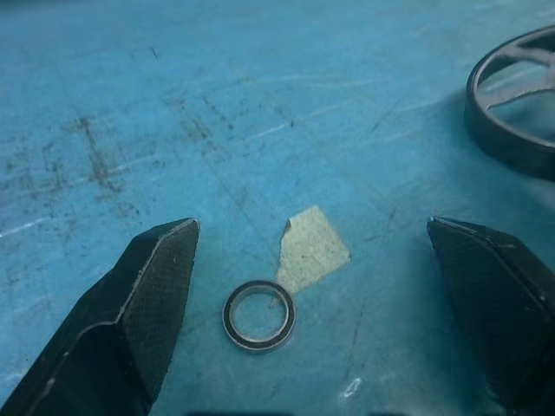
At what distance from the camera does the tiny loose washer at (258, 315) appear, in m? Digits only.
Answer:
0.098
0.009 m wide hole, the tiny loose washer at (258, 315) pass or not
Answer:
No
